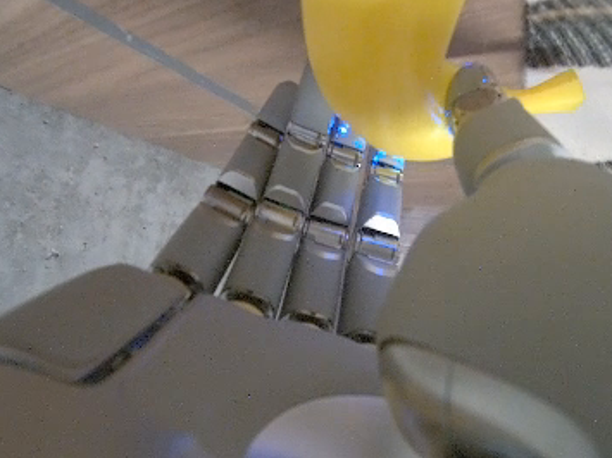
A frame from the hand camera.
- depth diff the point at (233, 99) - the point at (597, 11): 16.1 centimetres
- depth diff the point at (57, 229) - the point at (516, 80): 24.8 centimetres
- depth diff the point at (142, 97) - the point at (102, 2): 12.7 centimetres
